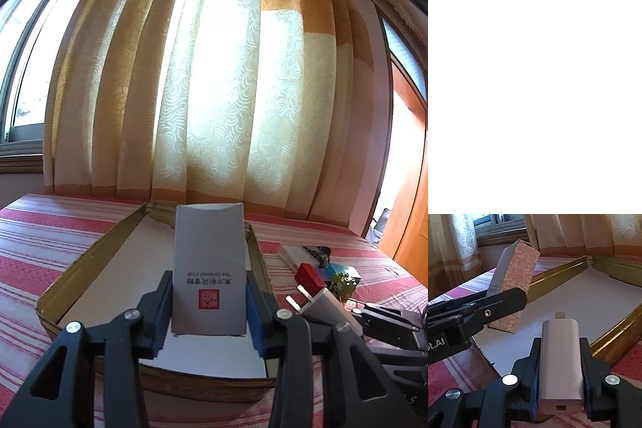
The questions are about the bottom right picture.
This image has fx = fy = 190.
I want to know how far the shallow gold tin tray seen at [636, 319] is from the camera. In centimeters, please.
The shallow gold tin tray seen at [636, 319] sits about 19.0 cm away.
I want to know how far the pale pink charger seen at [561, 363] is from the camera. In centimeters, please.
The pale pink charger seen at [561, 363] sits about 8.5 cm away.
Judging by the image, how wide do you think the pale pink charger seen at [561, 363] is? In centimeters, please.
Something like 2.0 cm.
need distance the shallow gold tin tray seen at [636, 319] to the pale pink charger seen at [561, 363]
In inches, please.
Close to 5.2 in.
